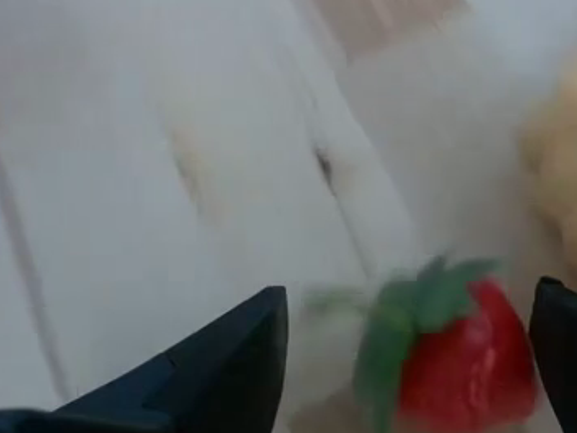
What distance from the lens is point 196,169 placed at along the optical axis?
0.136 meters

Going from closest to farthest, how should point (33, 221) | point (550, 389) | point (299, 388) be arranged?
point (550, 389) < point (299, 388) < point (33, 221)

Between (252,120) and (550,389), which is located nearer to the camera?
(550,389)

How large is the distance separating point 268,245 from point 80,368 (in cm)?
5.0

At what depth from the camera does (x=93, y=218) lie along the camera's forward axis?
136 millimetres

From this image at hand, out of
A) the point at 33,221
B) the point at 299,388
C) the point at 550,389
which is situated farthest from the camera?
the point at 33,221

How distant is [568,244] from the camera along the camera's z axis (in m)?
0.103

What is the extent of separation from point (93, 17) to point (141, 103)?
32 mm

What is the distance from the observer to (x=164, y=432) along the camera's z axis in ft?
0.189

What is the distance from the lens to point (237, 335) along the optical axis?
3.23 inches

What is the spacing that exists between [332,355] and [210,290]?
0.106 feet

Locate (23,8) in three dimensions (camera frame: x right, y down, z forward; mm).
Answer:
(-73, -58, 157)

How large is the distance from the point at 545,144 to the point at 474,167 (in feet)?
0.070

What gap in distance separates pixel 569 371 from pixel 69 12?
0.153 meters

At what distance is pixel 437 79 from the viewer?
133 mm

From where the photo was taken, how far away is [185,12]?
14.9 centimetres

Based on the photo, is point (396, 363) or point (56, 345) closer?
point (396, 363)

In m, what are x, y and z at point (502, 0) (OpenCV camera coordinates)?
(0.058, -0.059, 0.137)

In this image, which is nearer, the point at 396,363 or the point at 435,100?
the point at 396,363

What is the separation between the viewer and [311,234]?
126 mm

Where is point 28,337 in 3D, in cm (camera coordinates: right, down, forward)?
(-5.9, 2.8, 13.0)

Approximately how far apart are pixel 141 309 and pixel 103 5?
8.6 centimetres

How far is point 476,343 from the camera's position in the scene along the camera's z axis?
0.322 ft
